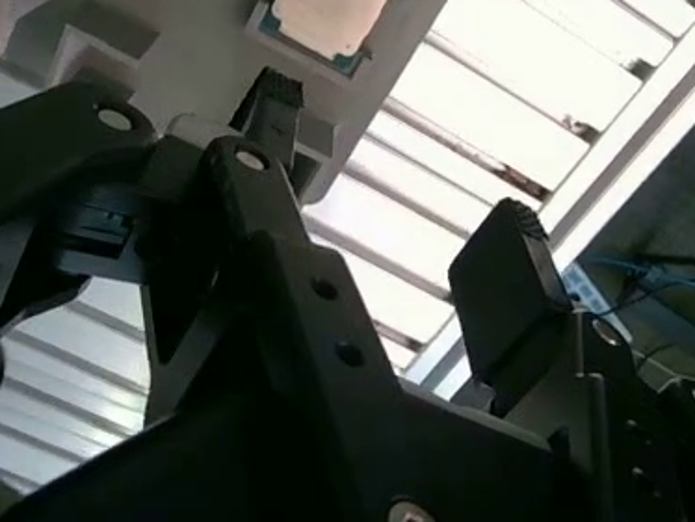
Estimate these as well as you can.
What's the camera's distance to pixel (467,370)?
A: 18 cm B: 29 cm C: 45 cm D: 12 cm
C
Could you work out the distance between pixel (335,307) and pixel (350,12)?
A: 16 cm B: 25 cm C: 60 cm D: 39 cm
B
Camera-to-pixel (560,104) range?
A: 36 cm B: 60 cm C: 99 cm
A
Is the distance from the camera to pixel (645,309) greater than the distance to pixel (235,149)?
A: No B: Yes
B
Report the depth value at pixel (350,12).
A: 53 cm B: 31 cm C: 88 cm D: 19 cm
B
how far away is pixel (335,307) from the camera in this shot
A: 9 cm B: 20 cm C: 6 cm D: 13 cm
A
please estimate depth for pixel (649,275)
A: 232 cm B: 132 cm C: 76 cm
B
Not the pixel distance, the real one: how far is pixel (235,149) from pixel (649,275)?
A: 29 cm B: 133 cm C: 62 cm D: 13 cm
B
